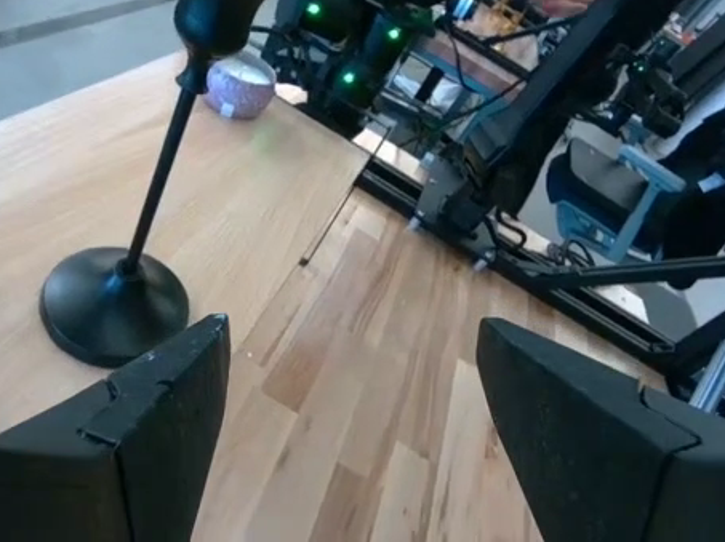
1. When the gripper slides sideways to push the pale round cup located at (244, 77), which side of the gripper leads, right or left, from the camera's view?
Left
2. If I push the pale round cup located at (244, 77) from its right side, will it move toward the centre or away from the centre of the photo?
Away from the centre
